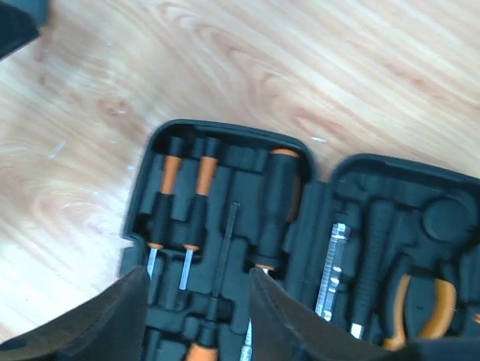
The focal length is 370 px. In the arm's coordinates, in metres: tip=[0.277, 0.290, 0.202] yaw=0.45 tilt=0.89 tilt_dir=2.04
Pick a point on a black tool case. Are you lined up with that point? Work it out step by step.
Black tool case: at (451, 239)
Spot straight below the gripper: (211, 256)
Error right in the image ≈ 0.200 m
Error up in the image ≈ 0.013 m
Image right, in the arm's axes = (cos(yaw), sin(yaw)) = (cos(0.45), sin(0.45)) = (0.900, 0.435)
Image up, in the arm's axes = (-sin(yaw), cos(yaw)) = (-0.435, 0.900)
Move = error right * image right + error up * image up = 0.200 * (0.900, 0.435) + 0.013 * (-0.435, 0.900) = (0.174, 0.099) m
New position = tip + move = (0.277, 0.290) + (0.174, 0.099) = (0.451, 0.389) m
Distance to move = sqrt(0.174^2 + 0.099^2) = 0.200 m
Lined up (within 0.02 m)? 0.200 >= 0.02, so no
